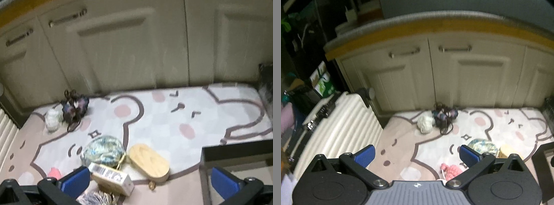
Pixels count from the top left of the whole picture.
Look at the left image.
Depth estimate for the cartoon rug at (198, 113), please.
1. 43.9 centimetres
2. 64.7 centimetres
1. 43.9 centimetres
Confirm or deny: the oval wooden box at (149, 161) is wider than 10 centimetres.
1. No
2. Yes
1. No
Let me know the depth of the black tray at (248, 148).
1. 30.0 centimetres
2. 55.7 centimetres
1. 30.0 centimetres
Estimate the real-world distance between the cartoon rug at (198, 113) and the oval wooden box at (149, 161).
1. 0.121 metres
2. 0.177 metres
2. 0.177 metres
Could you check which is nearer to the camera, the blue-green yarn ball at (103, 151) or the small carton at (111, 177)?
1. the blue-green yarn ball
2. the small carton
2. the small carton
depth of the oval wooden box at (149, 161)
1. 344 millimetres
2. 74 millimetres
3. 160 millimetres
1. 344 millimetres
